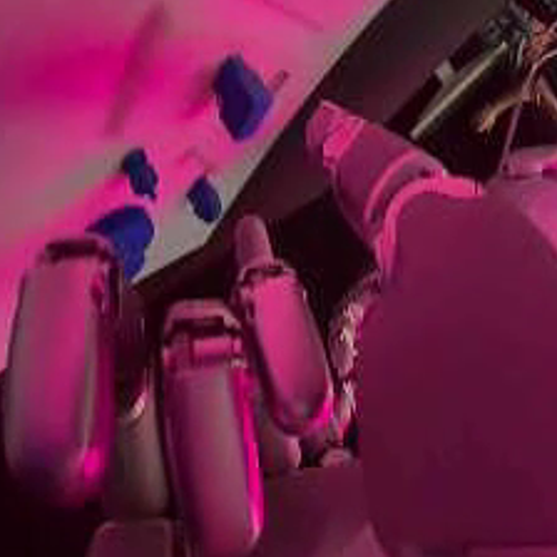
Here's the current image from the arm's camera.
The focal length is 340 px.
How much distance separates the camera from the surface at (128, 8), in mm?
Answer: around 89 millimetres
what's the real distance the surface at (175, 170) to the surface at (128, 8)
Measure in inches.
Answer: around 4 inches
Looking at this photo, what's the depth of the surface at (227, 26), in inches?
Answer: around 5 inches
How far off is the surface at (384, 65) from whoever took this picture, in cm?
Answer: around 32 centimetres
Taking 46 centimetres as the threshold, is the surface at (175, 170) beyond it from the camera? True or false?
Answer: false
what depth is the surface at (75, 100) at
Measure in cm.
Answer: around 10 centimetres
